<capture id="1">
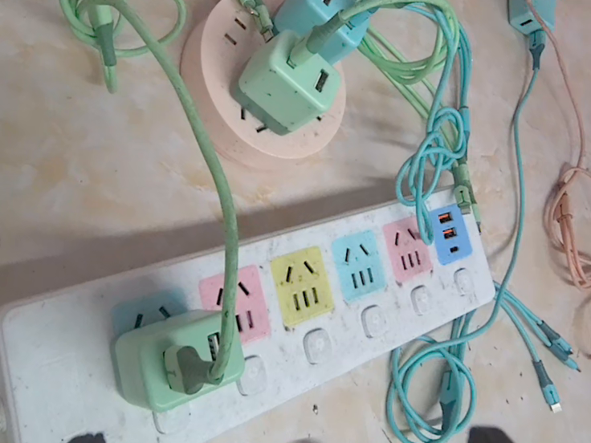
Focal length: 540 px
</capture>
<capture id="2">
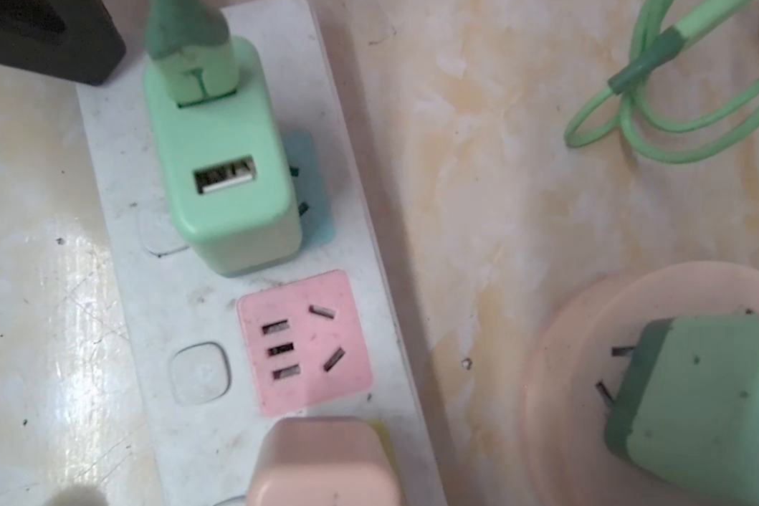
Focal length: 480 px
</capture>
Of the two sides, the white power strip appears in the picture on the left.
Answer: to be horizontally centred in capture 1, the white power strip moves left.
